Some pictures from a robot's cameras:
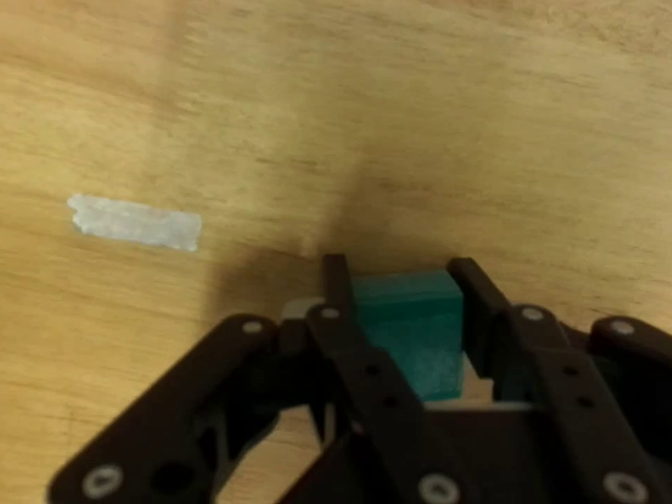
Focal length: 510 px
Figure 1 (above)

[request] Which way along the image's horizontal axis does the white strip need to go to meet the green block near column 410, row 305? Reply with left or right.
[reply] Right
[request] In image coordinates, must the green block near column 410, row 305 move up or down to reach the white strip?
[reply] Up
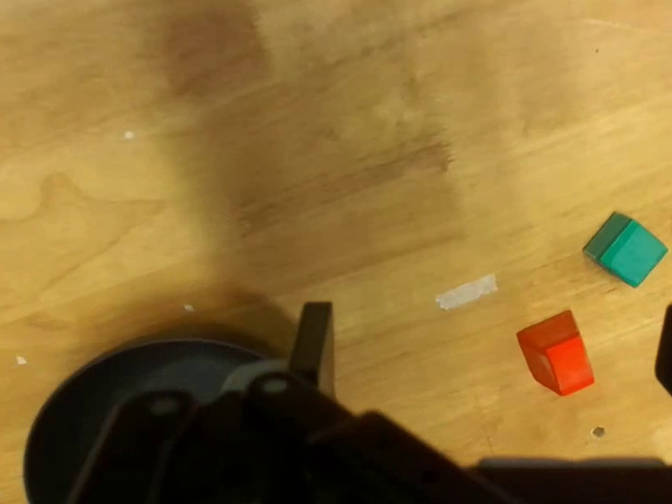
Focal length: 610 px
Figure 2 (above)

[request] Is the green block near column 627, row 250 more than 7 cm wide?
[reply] No
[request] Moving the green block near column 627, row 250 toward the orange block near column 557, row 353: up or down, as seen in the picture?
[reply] Down
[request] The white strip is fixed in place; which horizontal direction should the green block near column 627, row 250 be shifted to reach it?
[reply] Left
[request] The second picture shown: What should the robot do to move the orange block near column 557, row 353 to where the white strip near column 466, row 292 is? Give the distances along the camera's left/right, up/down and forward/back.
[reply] Left by 5.7 cm; up by 3.9 cm; forward by 0.5 cm
